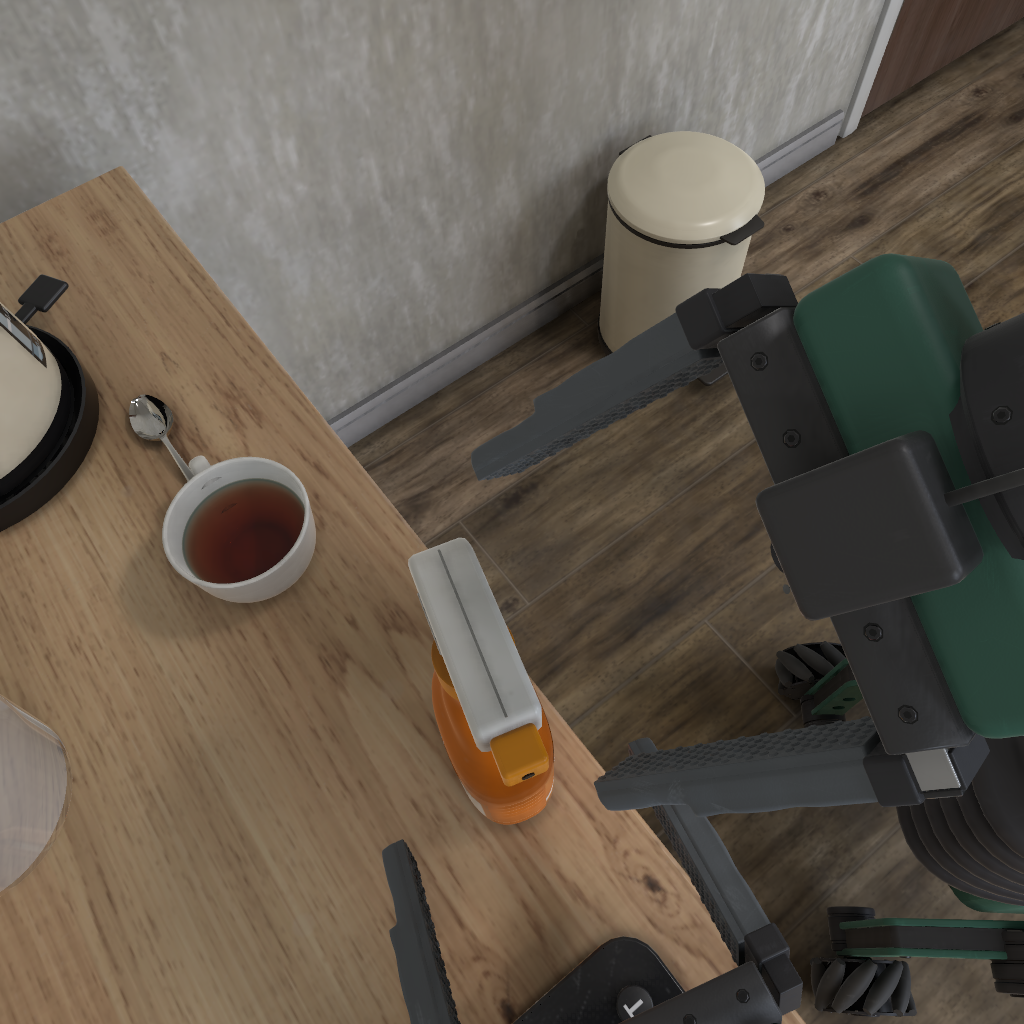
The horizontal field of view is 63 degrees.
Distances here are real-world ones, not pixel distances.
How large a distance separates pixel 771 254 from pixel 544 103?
68.6cm

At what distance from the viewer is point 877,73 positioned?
1.814 metres

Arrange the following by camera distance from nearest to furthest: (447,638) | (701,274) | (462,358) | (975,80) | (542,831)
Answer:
1. (447,638)
2. (542,831)
3. (701,274)
4. (462,358)
5. (975,80)

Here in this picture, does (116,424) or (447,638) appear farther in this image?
(116,424)

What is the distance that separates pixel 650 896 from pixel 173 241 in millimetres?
614

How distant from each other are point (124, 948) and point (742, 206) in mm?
1232

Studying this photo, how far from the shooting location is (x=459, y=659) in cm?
27.7

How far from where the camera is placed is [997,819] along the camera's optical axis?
2.283 ft

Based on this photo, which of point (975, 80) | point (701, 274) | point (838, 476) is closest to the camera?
point (838, 476)

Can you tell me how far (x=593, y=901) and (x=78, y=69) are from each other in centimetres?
90.1

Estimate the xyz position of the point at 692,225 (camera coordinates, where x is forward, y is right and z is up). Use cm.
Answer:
(126.9, 27.6, 43.8)

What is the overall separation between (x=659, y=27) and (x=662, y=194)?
0.267m

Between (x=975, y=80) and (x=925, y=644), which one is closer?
(x=925, y=644)

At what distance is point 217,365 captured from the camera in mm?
629

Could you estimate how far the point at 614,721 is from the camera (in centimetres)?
128.4

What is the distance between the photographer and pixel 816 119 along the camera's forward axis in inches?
70.39

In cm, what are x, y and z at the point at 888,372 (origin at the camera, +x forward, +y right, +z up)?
(18.5, 8.4, 3.1)

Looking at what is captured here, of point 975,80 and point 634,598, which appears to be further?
point 975,80

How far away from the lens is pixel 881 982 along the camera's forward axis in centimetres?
100.6

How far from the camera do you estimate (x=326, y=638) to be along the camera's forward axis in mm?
520

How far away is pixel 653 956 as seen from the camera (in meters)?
0.413

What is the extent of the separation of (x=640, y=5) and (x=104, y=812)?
4.196ft

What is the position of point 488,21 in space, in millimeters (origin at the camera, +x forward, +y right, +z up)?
(1096, -31, 648)
